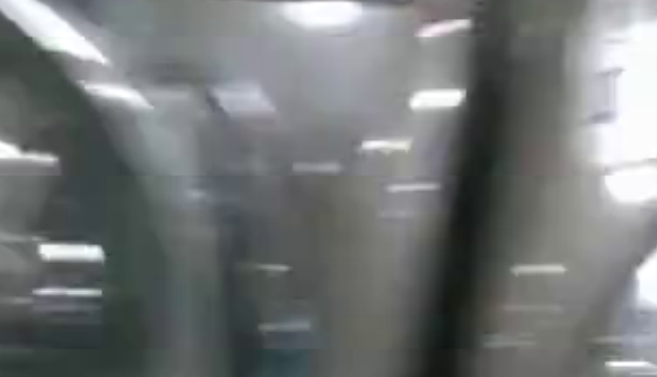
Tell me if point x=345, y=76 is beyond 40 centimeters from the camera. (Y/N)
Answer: Y
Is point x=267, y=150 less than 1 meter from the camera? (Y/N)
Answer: Y
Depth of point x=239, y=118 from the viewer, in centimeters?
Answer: 58.8 centimeters
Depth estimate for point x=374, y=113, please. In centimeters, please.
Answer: 55.9 centimeters
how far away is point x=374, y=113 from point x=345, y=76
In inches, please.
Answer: 1.4 inches
